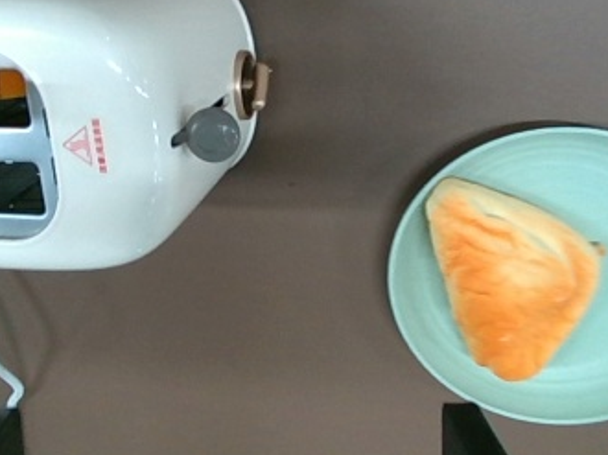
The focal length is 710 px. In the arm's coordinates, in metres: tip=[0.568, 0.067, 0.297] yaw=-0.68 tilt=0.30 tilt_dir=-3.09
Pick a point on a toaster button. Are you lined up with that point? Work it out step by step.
Toaster button: at (216, 133)
Spot straight below the gripper: (378, 88)
Error right in the picture ~ -0.055 m
Error up in the picture ~ 0.012 m, after correcting for the viewing angle (in raw pixels, the point is below the landing spot)
Picture right, in the arm's axes = (cos(yaw), sin(yaw)) = (cos(-0.68), sin(-0.68)) = (0.778, -0.629)
Picture up, in the arm's axes = (-sin(yaw), cos(yaw)) = (0.629, 0.778)
Move = error right * picture right + error up * picture up = -0.055 * (0.778, -0.629) + 0.012 * (0.629, 0.778) = (-0.035, 0.044) m
Goal = tip + move = (0.568, 0.067) + (-0.035, 0.044) = (0.533, 0.111) m
Length of the move = sqrt((-0.035)**2 + 0.044**2) = 0.056 m
Lined up (within 0.02 m)? 0.056 >= 0.02, so no
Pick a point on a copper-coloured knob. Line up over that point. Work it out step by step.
Copper-coloured knob: at (253, 81)
Spot straight below the gripper: (378, 88)
Error right in the picture ~ -0.067 m
Error up in the picture ~ 0.011 m
Picture right, in the arm's axes = (cos(yaw), sin(yaw)) = (cos(-0.68), sin(-0.68)) = (0.778, -0.629)
Picture up, in the arm's axes = (-sin(yaw), cos(yaw)) = (0.629, 0.778)
Move = error right * picture right + error up * picture up = -0.067 * (0.778, -0.629) + 0.011 * (0.629, 0.778) = (-0.045, 0.051) m
Goal = tip + move = (0.568, 0.067) + (-0.045, 0.051) = (0.523, 0.118) m
Length of the move = sqrt((-0.045)**2 + 0.051**2) = 0.068 m
Lined up before the move (within 0.02 m)? 0.068 >= 0.02, so no
